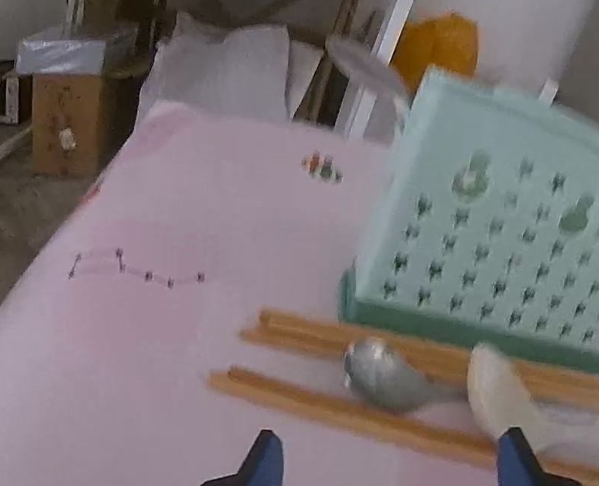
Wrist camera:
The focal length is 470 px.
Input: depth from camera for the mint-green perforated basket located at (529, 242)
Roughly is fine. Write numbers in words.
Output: two hundred ten millimetres
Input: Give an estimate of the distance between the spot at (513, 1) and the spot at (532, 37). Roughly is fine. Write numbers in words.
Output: one hundred ninety-eight millimetres
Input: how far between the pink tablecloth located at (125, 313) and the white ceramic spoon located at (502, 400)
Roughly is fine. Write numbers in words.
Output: one hundred ninety-five millimetres
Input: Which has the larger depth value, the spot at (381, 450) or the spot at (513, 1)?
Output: the spot at (513, 1)
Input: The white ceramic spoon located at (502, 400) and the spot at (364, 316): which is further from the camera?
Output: the spot at (364, 316)
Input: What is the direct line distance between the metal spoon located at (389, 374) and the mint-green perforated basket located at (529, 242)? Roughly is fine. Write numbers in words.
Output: ninety-six millimetres
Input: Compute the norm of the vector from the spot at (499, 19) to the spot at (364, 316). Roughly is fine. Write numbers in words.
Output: two thousand seventy-seven millimetres
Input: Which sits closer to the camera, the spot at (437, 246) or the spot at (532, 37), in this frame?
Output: the spot at (437, 246)
